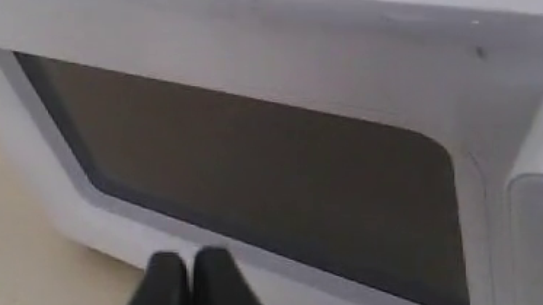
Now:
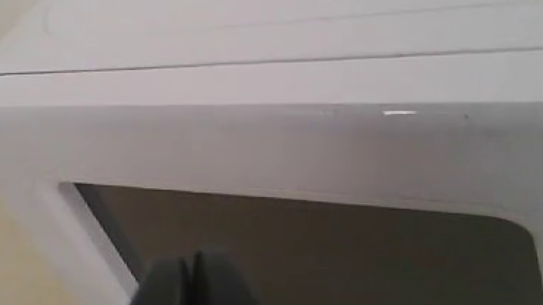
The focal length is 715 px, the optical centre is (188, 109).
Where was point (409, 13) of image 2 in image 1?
out of view
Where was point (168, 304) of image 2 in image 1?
on the gripper
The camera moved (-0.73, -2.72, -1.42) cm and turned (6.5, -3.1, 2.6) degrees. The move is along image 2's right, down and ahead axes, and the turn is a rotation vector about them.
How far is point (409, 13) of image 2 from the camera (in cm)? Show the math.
Same point in image 1: out of view, so can't triangulate
Estimated depth ≈ 28.2 cm
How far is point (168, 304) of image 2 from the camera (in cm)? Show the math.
Same point in image 1: it moves with the camera, so can't triangulate
Estimated depth ≈ 9.8 cm
